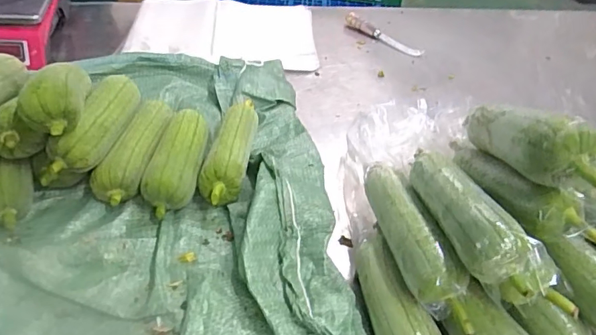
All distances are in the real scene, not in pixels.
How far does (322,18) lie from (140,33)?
42.4 cm

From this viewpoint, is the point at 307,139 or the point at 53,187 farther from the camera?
the point at 307,139

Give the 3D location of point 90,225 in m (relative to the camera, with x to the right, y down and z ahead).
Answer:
(-0.261, 0.073, 0.588)

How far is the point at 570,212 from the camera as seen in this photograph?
0.450 meters

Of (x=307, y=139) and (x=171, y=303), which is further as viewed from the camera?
(x=307, y=139)

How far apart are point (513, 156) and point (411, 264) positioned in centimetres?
14.9

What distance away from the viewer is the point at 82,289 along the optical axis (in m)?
0.513

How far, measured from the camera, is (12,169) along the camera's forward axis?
57.1 centimetres

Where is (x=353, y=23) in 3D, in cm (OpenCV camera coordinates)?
(13.1, -33.7, 109.6)

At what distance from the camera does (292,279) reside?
0.521 meters

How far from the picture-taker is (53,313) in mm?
494

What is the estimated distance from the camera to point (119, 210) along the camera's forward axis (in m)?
0.608

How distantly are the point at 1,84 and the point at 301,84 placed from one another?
0.499 metres

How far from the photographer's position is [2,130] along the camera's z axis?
0.540m

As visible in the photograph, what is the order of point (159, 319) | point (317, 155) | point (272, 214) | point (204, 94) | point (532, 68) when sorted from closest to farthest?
1. point (159, 319)
2. point (272, 214)
3. point (317, 155)
4. point (204, 94)
5. point (532, 68)

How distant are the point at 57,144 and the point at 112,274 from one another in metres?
0.166

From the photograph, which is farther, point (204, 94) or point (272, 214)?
point (204, 94)

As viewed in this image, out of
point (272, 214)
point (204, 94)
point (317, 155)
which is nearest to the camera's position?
point (272, 214)

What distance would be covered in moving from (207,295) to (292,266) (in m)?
0.100

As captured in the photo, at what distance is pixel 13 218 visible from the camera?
56.2 cm

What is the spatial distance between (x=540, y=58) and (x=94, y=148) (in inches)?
38.34

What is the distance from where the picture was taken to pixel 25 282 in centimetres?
50.7

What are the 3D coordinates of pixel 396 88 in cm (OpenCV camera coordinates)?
(19.9, -16.0, 94.4)
